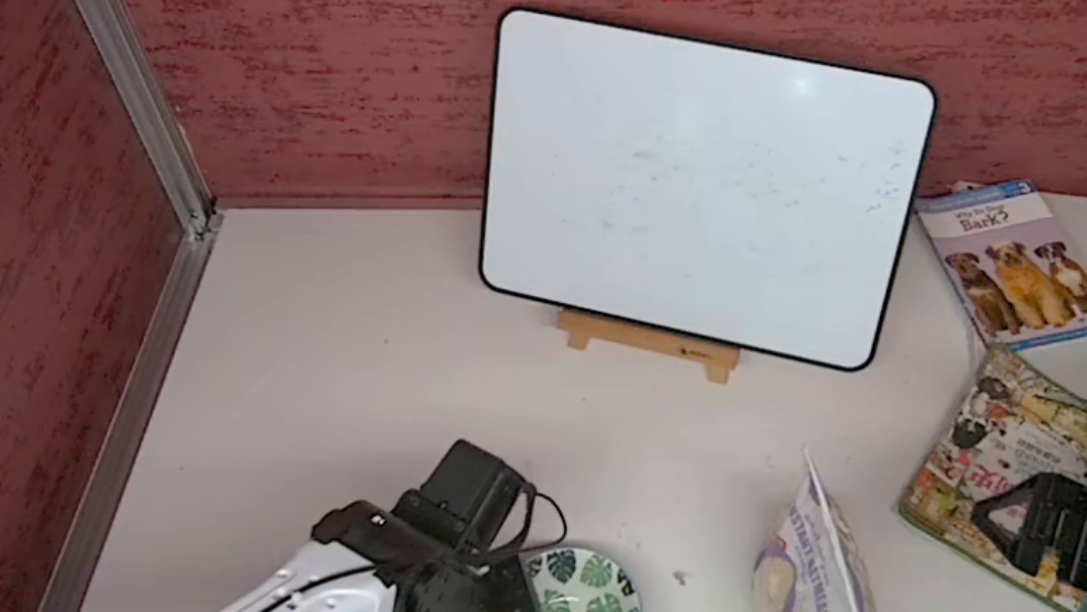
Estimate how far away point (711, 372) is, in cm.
107.7
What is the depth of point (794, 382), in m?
1.075
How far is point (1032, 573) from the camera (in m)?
0.662
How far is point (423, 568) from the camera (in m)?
0.617
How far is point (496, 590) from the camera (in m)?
0.779
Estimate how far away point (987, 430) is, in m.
1.021
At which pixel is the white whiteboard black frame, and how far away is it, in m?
(746, 206), 0.975 m
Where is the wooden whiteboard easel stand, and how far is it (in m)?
(721, 364), 1.051 m
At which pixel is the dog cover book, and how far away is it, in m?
(1024, 285), 1.131 m
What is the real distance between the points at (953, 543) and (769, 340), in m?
0.256
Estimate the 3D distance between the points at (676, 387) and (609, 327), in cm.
9.5
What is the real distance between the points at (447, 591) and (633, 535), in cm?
33.6
